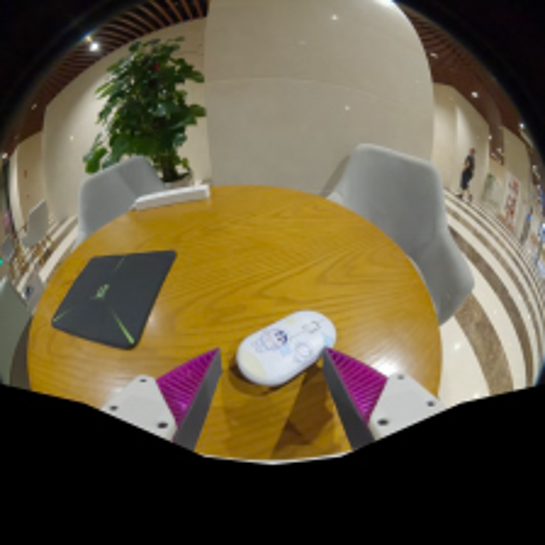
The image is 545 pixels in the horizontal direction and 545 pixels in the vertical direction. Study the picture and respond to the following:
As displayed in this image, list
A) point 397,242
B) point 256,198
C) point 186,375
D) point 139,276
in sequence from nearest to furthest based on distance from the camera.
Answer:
point 186,375
point 139,276
point 256,198
point 397,242

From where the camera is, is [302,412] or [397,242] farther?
[397,242]

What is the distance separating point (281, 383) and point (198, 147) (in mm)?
3978

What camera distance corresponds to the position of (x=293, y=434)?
14.7cm

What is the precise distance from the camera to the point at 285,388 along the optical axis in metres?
0.183

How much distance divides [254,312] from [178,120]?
4.720 feet

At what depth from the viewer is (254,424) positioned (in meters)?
0.154

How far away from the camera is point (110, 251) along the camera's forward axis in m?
0.369

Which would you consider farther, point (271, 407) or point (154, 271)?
point (154, 271)

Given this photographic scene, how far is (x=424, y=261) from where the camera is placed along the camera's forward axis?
795 millimetres

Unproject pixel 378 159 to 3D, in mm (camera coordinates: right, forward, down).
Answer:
(515, 839, -549)

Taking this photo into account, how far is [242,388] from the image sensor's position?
0.183 m

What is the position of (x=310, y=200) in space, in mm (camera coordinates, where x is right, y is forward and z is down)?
(95, 516, -180)

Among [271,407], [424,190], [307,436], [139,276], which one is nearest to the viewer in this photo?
[307,436]

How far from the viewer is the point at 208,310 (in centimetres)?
25.7

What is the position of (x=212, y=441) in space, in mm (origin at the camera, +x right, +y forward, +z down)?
(-54, 138, 153)

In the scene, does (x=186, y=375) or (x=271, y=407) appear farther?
(x=271, y=407)

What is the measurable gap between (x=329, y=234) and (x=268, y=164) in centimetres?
75.2

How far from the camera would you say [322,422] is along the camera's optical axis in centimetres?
15.4

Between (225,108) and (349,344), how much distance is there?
1017mm

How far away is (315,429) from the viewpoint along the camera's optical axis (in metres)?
0.149

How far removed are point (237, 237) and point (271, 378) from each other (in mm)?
274

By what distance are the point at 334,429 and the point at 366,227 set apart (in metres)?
0.387
